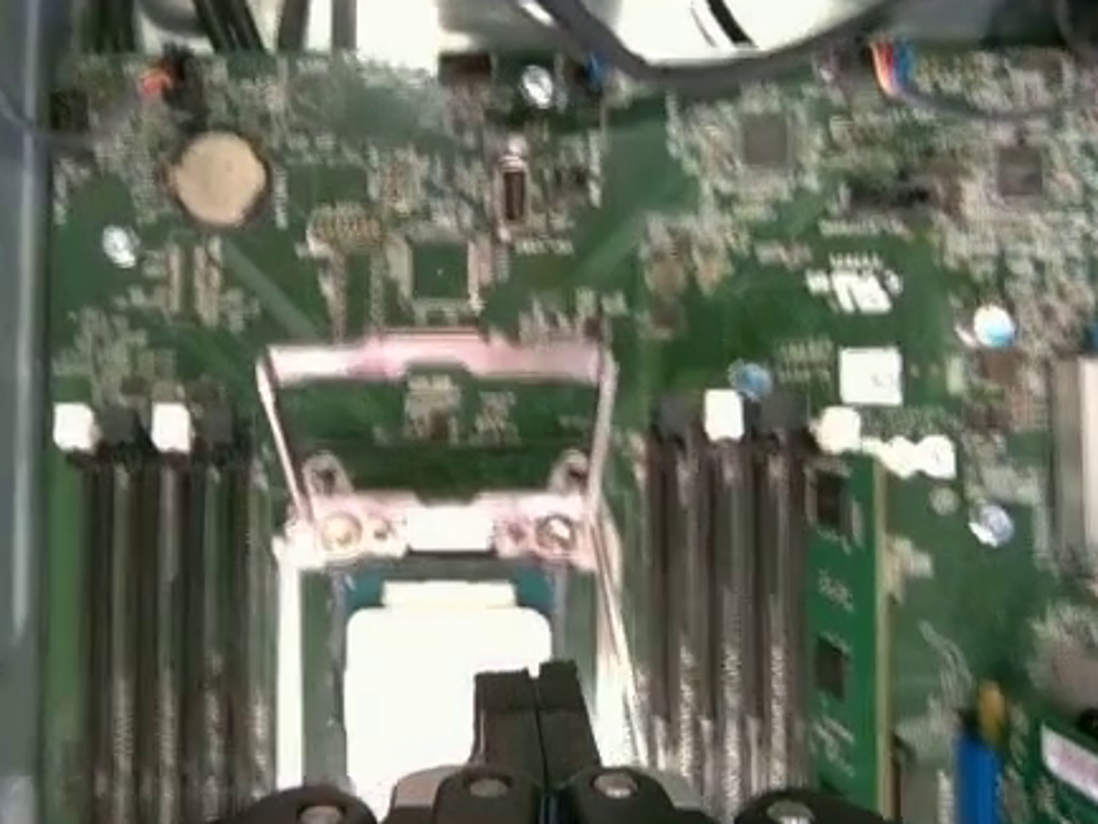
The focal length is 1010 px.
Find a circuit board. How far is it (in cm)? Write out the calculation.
Location: (757, 329)
Endpoints: (48, 472), (1055, 464)
Size in pixels = sqrt((1055 - 48)^2 + (472 - 464)^2) = 1007 px
True size: about 22.4 cm
Distance = focal length * true size / size in pixels = 1010 * 22.4 / 1007 = 22.5 cm
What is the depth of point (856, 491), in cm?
19.8
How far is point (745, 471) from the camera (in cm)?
21.8
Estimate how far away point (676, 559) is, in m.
0.22
